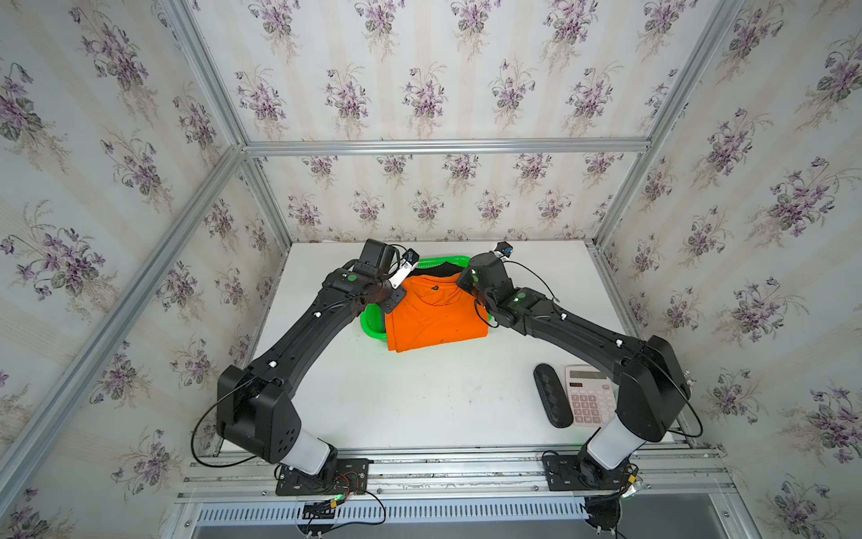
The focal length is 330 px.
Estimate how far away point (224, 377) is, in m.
0.43
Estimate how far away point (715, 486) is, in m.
0.74
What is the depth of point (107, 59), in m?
0.58
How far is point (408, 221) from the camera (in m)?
1.21
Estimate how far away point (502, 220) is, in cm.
121.5
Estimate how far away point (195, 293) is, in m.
0.80
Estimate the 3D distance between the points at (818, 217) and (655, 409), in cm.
51.0
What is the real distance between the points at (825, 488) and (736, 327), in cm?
30.6
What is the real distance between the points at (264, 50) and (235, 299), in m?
0.66
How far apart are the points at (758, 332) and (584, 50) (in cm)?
75.2
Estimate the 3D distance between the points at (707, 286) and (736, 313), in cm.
12.4
